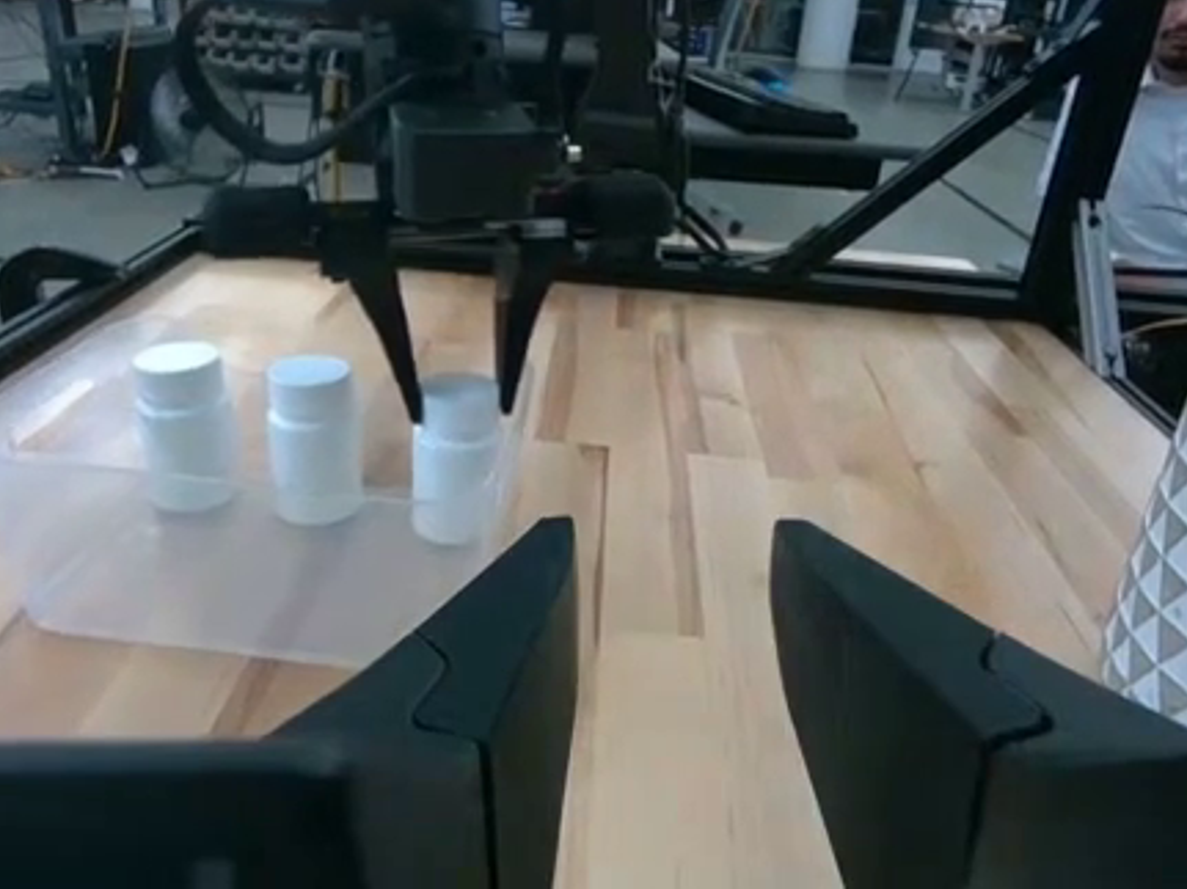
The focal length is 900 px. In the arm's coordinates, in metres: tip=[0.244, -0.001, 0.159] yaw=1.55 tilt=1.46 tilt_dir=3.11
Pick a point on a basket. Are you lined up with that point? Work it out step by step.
Basket: at (67, 538)
Spot straight below the gripper: below the image
Offset right in the image ≈ -0.189 m
Offset up in the image ≈ 0.169 m
Image right, in the arm's axes = (cos(yaw), sin(yaw)) = (cos(1.55), sin(1.55)) = (0.021, 1.000)
Image up, in the arm's axes = (-sin(yaw), cos(yaw)) = (-1.000, 0.021)
Move = offset right × image right + offset up × image up = -0.189 × (0.021, 1.000) + 0.169 × (-1.000, 0.021) = (-0.173, -0.185) m
New position = tip + move = (0.244, -0.001) + (-0.173, -0.185) = (0.071, -0.186) m
Distance to move = √((-0.173)² + (-0.185)²) = 0.253 m
Lined up (within 0.02 m)? 0.253 ≥ 0.02, so no
